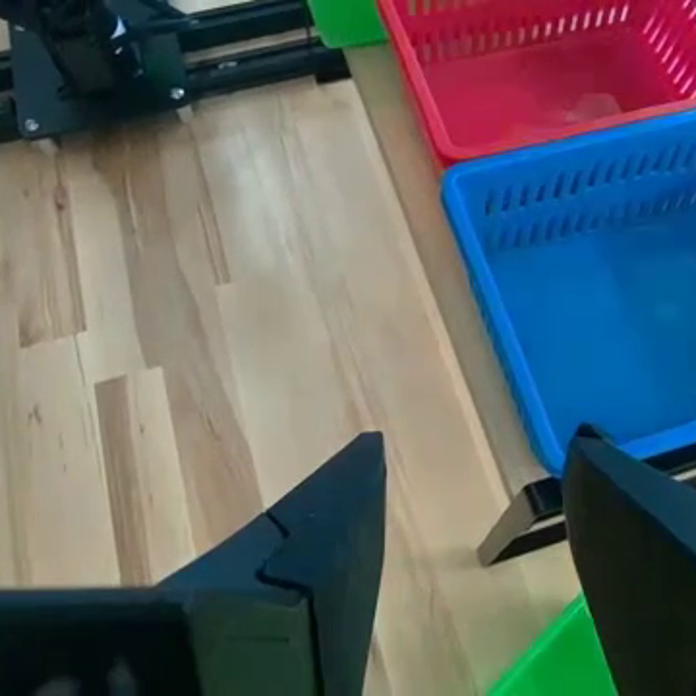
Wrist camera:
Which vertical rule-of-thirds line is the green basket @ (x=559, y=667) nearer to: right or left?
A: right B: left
A
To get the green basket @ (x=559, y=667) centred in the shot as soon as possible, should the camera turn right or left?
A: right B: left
A
